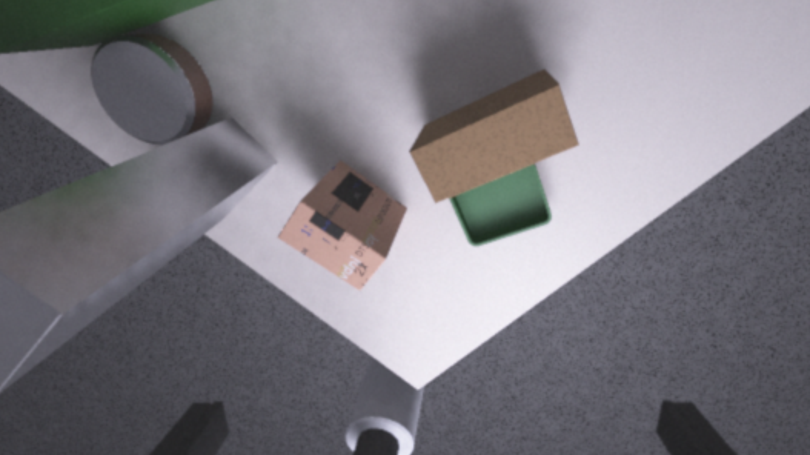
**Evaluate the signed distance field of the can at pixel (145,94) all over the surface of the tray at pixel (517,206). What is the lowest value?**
221 millimeters

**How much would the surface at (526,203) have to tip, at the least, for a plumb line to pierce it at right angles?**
0°

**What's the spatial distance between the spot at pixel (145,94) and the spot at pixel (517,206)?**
325 millimeters

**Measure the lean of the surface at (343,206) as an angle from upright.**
0°

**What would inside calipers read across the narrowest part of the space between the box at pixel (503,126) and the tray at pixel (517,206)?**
14 millimeters

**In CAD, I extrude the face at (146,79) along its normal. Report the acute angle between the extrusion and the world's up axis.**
0°

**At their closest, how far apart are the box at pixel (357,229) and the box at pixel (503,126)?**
54 millimeters

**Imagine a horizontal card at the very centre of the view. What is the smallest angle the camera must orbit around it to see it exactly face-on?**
28°

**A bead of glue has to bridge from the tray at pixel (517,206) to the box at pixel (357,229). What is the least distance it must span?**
45 millimeters

